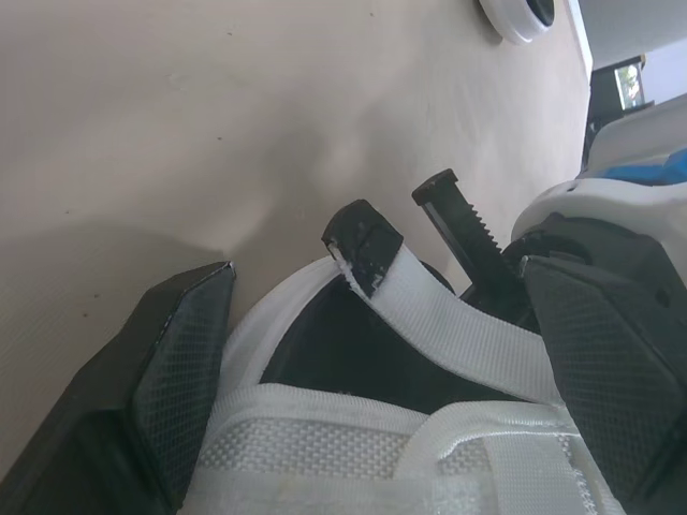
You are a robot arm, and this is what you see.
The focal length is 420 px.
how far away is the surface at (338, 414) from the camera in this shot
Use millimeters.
84

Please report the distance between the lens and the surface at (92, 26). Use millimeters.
88

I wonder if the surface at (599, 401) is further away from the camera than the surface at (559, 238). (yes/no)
no

